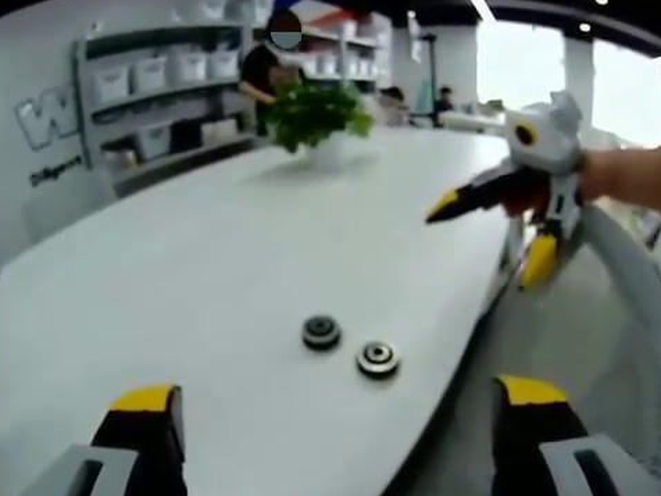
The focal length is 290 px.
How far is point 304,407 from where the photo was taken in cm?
25.1

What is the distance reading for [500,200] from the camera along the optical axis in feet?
0.91

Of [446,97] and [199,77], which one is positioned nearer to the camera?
[199,77]

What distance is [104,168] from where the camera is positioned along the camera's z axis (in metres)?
0.97

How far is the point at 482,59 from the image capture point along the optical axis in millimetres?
3658

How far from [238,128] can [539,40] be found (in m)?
4.76

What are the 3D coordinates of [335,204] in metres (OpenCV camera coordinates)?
(0.011, -0.099, 0.673)

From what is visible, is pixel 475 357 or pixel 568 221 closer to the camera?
pixel 568 221

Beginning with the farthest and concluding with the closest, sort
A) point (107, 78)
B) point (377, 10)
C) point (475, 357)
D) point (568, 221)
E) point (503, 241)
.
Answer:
point (377, 10), point (107, 78), point (503, 241), point (475, 357), point (568, 221)

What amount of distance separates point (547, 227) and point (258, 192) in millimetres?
728

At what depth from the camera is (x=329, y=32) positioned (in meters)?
2.91

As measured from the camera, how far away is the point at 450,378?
26.3 cm

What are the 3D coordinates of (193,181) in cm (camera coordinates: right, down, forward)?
(-51.2, -25.0, 100.4)

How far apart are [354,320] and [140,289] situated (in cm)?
36.5

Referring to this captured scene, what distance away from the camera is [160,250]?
1.787 ft

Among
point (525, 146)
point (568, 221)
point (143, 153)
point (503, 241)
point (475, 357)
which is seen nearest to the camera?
point (568, 221)

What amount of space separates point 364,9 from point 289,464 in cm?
503.0

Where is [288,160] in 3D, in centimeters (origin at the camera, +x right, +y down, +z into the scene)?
(-16.6, -34.3, 111.5)

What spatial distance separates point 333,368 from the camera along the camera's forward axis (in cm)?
29.0

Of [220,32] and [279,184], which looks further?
[220,32]

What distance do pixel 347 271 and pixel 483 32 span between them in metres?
5.28

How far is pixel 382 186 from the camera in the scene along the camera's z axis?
0.77 metres

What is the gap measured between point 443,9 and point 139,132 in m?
4.98
